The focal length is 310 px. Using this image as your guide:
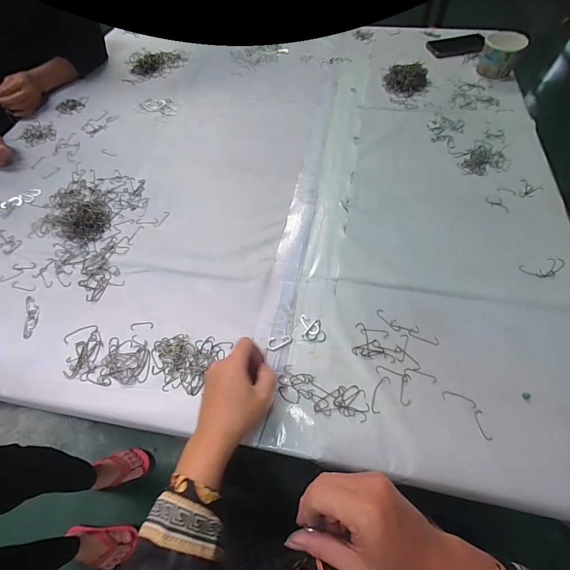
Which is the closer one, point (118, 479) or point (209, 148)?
point (209, 148)

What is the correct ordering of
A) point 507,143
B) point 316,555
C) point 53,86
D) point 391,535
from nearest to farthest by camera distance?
point 391,535, point 316,555, point 507,143, point 53,86

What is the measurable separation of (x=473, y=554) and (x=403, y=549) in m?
0.07

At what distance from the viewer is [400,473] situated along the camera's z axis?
37.0cm

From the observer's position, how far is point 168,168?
2.215 feet

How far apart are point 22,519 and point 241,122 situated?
144.2 centimetres

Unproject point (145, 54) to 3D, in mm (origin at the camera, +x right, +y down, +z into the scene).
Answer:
(-416, -690, 936)

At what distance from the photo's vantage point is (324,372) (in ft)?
1.42

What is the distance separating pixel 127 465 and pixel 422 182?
1.21m

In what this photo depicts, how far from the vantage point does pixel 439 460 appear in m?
0.38

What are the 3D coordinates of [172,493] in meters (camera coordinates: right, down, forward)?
(-0.102, 0.188, 0.283)

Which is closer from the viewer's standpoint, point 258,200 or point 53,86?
point 258,200

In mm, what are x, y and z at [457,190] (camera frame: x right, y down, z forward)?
(329, -179, 597)

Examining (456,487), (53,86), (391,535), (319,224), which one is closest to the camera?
(391,535)

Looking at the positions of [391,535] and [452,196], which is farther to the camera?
[452,196]

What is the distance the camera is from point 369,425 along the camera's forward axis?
396 mm

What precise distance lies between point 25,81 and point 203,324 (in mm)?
823

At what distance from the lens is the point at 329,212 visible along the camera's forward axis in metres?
0.59

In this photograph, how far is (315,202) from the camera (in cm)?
60.1

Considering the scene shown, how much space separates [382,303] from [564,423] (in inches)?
10.21

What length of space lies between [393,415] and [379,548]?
8.09 inches

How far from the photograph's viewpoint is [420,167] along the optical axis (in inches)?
24.89

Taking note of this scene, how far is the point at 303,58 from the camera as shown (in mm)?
897
